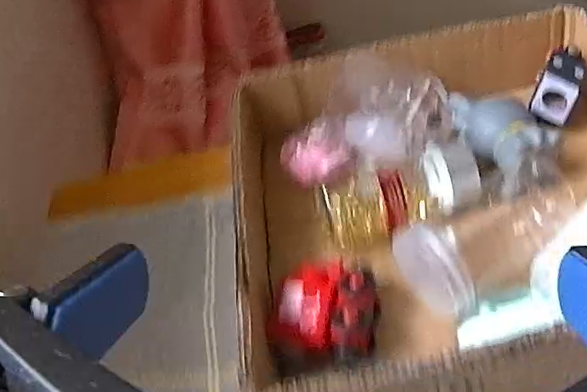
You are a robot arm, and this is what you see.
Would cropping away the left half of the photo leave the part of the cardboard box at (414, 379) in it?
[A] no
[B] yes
[B]
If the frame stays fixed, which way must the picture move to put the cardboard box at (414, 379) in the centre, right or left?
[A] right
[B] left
[B]
